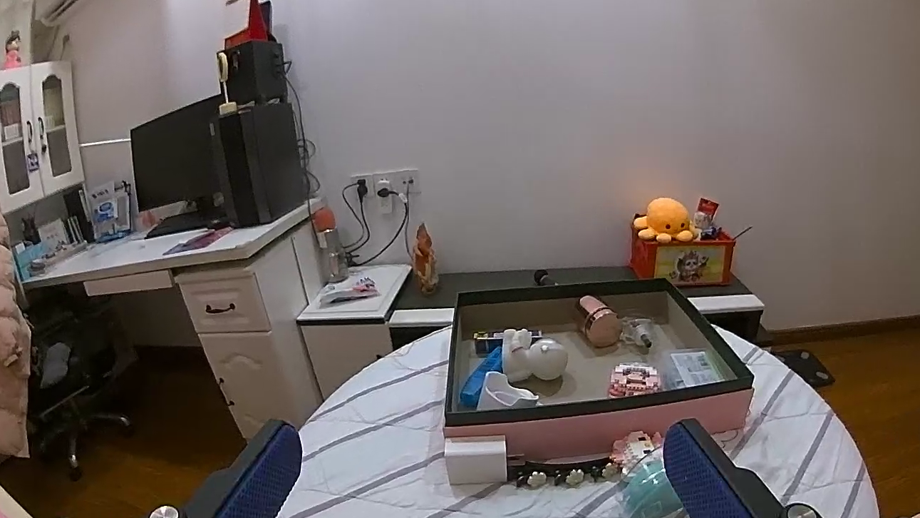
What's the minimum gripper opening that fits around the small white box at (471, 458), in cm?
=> I'd estimate 4.8 cm.
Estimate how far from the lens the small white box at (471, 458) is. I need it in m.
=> About 0.328 m from the camera.
